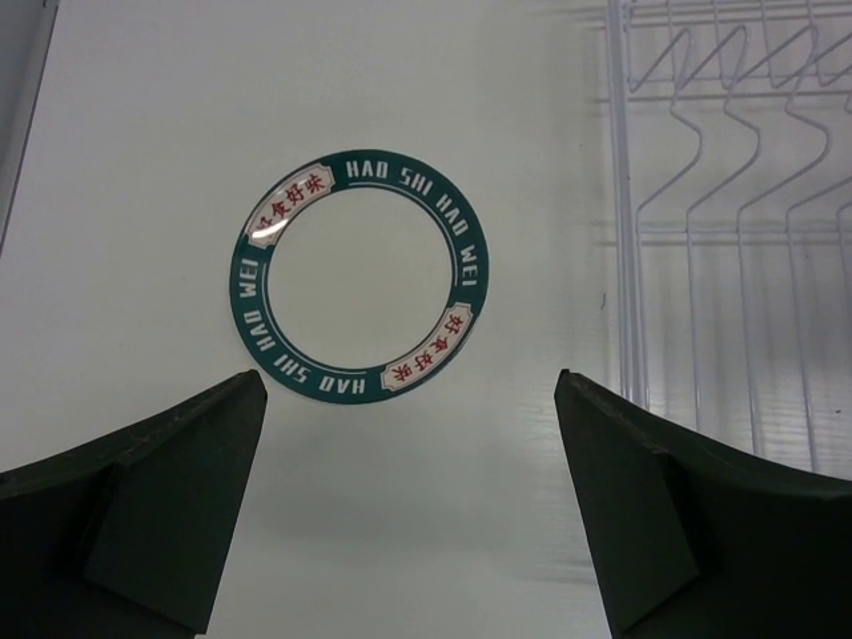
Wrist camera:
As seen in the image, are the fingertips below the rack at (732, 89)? Yes.
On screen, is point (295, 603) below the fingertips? Yes.
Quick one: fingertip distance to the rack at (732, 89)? The straight-line distance between the gripper tips and the rack at (732, 89) is 360 mm.
